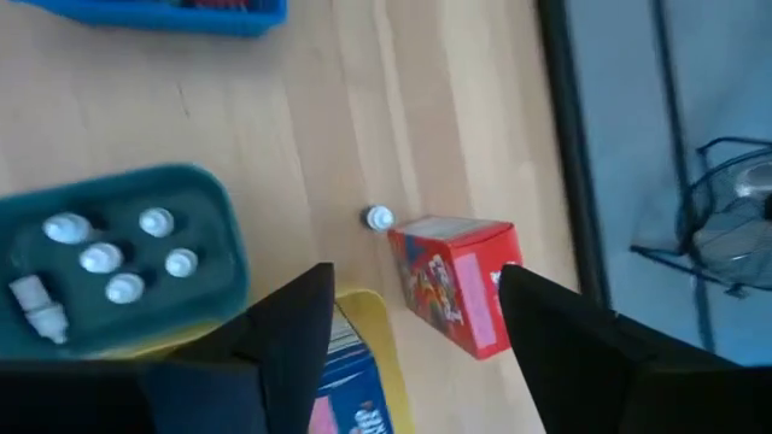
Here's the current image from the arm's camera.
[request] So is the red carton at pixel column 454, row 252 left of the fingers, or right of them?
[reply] right
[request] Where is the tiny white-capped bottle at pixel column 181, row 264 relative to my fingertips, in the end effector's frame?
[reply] left by 13.9 cm, down by 6.0 cm, forward by 12.4 cm
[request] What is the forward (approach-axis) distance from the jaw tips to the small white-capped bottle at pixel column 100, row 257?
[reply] roughly 11.7 cm
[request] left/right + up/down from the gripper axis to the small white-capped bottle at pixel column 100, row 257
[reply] left by 18.3 cm, down by 5.1 cm
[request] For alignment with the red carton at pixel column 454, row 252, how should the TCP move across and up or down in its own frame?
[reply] right by 2.8 cm, down by 4.0 cm
